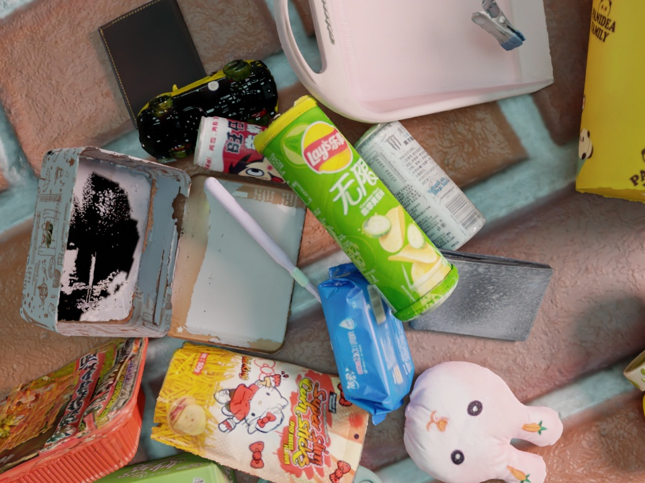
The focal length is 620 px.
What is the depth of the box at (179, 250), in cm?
62.9
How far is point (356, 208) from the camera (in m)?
0.528
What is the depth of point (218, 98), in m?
0.624
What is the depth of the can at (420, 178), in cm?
62.3
